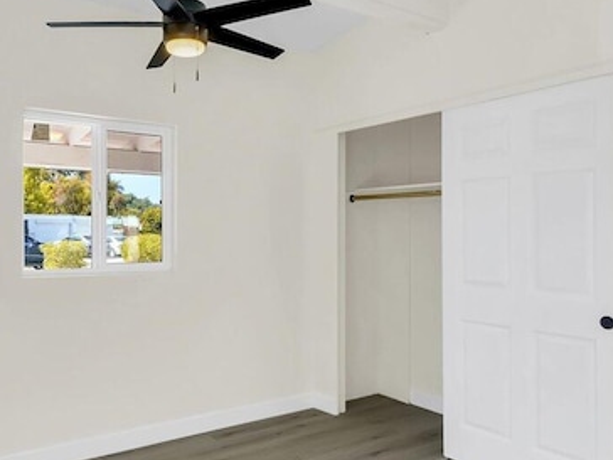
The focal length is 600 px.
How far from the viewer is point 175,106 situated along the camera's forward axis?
392 cm

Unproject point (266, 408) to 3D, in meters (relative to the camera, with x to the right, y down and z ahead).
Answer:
(-0.31, 1.33, 4.42)

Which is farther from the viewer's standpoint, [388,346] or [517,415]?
[388,346]

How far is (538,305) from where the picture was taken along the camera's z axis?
3251 mm

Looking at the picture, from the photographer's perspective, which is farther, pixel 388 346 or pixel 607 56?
pixel 388 346

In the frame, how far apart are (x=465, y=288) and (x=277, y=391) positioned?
1694 millimetres

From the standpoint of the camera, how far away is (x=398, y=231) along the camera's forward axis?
16.2 feet

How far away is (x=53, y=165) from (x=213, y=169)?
109cm

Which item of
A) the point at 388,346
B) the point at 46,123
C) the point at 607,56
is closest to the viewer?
the point at 607,56

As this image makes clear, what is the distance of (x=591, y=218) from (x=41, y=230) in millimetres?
2981

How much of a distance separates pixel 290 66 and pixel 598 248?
253 centimetres

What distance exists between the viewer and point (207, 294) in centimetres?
410

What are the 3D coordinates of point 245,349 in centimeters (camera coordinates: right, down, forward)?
(-46, 87, 431)

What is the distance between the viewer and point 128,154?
3813 millimetres

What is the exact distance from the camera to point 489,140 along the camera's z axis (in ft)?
11.4

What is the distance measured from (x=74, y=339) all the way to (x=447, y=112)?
2613mm

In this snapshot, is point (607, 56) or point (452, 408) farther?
point (452, 408)

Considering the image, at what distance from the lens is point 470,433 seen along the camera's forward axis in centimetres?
359

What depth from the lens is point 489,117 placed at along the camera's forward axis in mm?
3454

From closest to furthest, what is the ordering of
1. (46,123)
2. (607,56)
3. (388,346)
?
(607,56), (46,123), (388,346)

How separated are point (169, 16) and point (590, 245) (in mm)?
2248

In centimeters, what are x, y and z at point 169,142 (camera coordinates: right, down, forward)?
(-93, -59, 395)

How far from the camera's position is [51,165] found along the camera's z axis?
3484mm
